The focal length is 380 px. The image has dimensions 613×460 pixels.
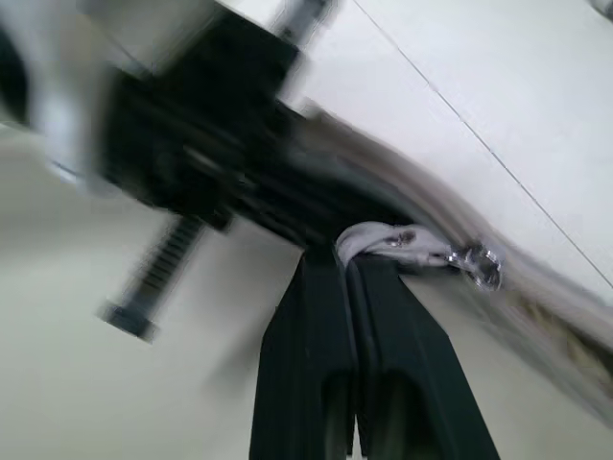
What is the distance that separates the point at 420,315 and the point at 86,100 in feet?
0.264

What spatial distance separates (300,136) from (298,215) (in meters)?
0.021

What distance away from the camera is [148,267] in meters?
0.113

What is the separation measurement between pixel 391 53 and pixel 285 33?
0.718 feet

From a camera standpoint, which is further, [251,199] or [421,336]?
[251,199]

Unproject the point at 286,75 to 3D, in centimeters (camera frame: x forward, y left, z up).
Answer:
(10.2, 0.5, 4.2)

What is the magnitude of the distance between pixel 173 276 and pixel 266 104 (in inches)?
2.30

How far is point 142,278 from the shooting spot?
113 mm

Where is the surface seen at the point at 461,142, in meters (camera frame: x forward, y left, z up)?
(0.270, -0.111, 0.062)

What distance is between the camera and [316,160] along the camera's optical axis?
0.321ft

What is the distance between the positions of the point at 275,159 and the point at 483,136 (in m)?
0.232

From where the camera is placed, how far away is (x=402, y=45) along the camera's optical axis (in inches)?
12.39

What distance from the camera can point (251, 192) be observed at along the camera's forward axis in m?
0.102

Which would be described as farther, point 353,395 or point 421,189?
point 421,189

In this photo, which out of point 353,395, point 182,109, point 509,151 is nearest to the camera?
point 353,395

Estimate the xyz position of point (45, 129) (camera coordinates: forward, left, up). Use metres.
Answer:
(0.082, 0.058, 0.022)

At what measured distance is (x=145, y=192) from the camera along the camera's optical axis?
0.098 meters

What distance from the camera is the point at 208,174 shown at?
0.314ft

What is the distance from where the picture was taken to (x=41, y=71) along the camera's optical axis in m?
0.074

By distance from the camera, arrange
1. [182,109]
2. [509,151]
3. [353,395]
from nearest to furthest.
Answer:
[353,395], [182,109], [509,151]

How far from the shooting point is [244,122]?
3.64 inches

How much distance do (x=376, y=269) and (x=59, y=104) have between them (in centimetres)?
7.4
